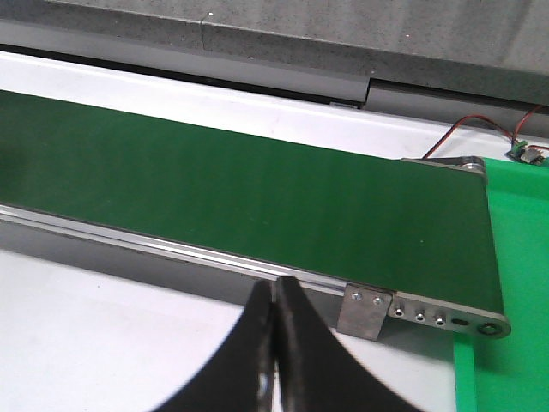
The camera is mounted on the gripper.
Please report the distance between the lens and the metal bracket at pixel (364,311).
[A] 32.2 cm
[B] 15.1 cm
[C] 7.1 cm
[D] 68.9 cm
A
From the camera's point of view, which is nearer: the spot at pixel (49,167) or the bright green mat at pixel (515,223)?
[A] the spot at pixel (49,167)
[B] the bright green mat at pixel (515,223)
A
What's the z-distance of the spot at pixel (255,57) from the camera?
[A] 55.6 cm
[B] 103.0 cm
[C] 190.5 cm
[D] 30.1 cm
A
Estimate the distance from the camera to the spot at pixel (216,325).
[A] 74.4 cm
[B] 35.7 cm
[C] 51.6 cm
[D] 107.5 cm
B
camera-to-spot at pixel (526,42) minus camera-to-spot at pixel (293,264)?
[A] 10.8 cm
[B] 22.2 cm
B
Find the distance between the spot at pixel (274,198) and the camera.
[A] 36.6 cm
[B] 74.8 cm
A
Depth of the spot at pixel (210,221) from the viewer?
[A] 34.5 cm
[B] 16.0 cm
A
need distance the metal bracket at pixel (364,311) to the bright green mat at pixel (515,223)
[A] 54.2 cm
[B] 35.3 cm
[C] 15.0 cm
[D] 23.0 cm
D
